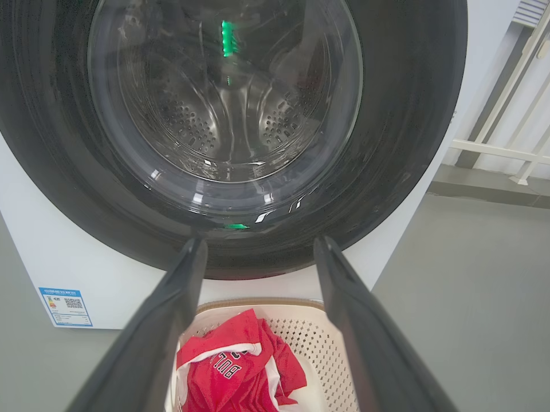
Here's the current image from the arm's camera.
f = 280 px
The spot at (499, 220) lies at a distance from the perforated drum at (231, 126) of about 150.3 centimeters.
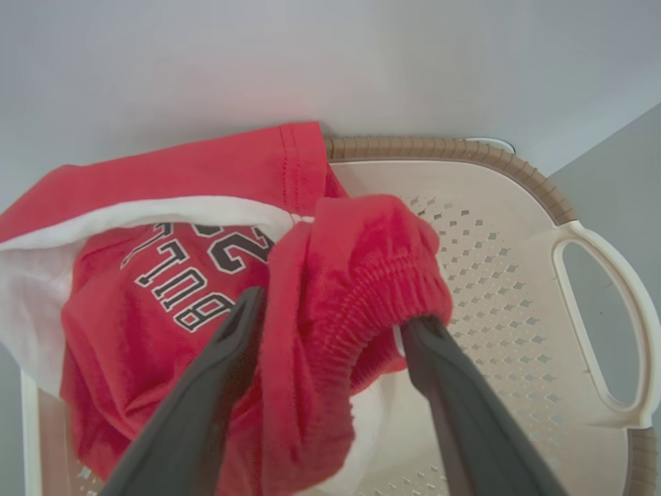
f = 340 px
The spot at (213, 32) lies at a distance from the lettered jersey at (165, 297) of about 12.1 centimeters.
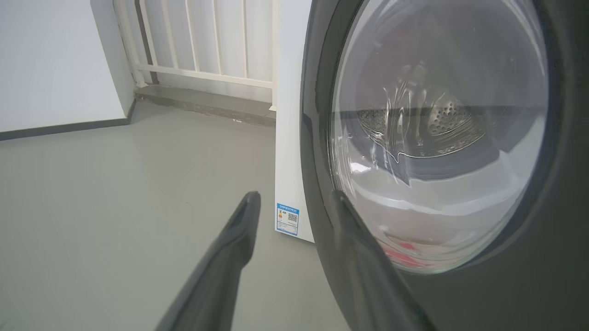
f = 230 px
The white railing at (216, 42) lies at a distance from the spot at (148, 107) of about 83.8 centimeters.
